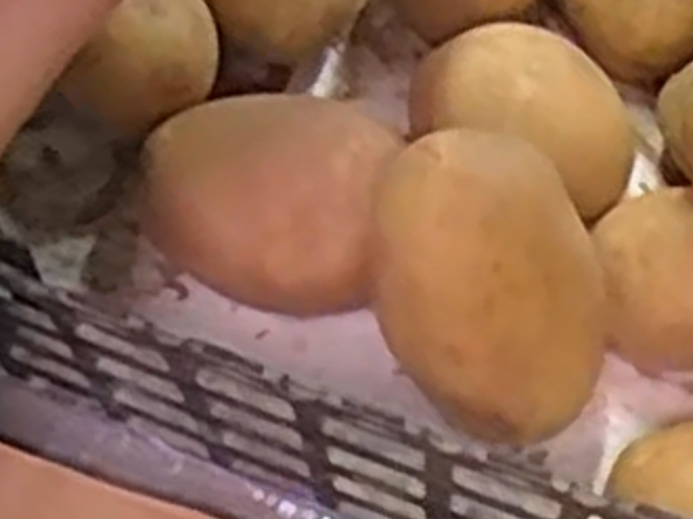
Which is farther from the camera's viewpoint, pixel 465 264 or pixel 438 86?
pixel 438 86

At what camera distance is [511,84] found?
0.465 meters

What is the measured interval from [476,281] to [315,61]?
0.549 feet

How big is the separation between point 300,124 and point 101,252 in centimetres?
9.8

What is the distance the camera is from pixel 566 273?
1.410 ft

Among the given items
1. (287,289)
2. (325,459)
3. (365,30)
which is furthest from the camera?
(365,30)

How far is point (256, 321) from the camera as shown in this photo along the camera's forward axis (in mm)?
504

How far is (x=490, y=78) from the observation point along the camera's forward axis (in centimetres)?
47.0

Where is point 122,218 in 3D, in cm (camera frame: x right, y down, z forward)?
(-8.2, -1.5, 52.8)

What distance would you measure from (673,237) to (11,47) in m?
0.240

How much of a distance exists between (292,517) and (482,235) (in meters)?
0.108

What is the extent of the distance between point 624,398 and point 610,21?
14.3cm

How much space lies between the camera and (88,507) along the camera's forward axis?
440 millimetres

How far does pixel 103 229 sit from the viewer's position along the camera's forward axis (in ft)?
1.723

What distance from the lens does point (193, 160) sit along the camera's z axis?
1.553ft

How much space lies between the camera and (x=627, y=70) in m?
0.533

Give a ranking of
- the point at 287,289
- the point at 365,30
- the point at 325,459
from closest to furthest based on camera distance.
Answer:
the point at 325,459
the point at 287,289
the point at 365,30

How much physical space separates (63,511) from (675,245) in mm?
207

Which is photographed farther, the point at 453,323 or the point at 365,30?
the point at 365,30

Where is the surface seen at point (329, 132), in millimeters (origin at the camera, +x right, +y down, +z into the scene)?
(-6, -42, 470)

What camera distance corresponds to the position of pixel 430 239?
0.412 meters

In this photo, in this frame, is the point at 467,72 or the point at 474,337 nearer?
the point at 474,337

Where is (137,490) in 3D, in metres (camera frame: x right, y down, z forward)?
(-0.064, 0.071, 0.446)
